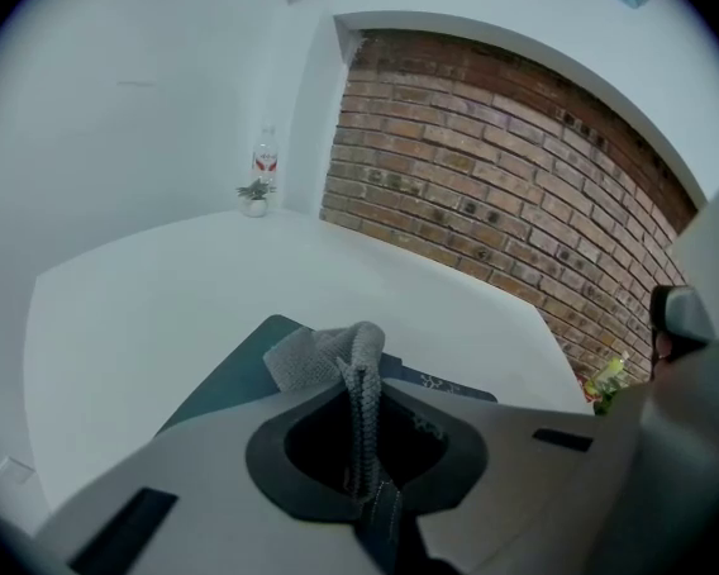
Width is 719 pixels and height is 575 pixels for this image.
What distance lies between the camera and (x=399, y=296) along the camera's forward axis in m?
0.263

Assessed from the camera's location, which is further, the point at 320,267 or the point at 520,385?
the point at 320,267

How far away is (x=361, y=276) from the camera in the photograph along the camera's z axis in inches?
11.25

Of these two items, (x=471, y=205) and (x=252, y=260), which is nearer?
(x=252, y=260)

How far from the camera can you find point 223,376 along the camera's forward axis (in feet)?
0.329

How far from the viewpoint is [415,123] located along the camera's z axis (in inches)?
18.72

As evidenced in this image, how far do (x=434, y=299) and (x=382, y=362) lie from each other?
17.6 centimetres

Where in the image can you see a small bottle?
[263,158]

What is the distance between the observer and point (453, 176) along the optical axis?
507mm

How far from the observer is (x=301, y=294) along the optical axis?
216 mm

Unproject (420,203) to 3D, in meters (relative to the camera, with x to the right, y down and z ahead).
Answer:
(0.200, -0.275, 0.578)

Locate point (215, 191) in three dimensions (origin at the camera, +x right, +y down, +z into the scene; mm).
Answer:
(-389, -260, 413)

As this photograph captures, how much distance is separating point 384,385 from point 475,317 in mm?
243

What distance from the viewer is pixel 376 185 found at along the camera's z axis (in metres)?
0.604

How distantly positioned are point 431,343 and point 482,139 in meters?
0.625

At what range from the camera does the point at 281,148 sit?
0.450m

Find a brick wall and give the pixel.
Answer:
(500, 180)

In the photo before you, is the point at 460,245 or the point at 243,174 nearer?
the point at 243,174

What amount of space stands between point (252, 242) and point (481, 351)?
37.8cm
